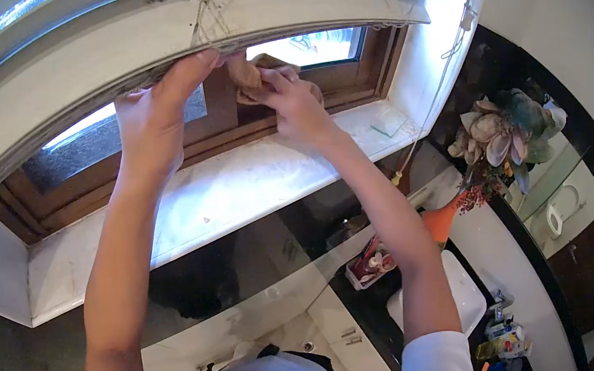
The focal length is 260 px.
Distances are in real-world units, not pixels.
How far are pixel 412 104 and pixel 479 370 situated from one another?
132.5cm

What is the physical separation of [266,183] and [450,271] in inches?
40.79

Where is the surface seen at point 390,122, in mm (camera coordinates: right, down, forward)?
(183, -124, 474)

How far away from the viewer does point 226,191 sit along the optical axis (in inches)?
12.98

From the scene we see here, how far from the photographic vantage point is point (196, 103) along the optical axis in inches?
11.73

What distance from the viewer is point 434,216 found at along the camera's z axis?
961mm

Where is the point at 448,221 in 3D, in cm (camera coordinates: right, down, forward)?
(63.1, 13.4, 93.9)

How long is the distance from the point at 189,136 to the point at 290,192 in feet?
0.517

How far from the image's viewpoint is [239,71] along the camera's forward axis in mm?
275

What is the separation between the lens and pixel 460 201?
62.3 centimetres

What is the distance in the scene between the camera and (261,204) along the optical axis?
323mm

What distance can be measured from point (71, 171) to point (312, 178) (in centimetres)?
32.3

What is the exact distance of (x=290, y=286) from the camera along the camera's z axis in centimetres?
168.0

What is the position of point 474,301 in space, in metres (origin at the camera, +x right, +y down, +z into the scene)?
(0.810, 0.484, 0.866)

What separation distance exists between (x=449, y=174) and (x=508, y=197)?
104.1 centimetres

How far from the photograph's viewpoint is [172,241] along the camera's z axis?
10.77 inches

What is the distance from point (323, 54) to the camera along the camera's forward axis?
31.39 inches
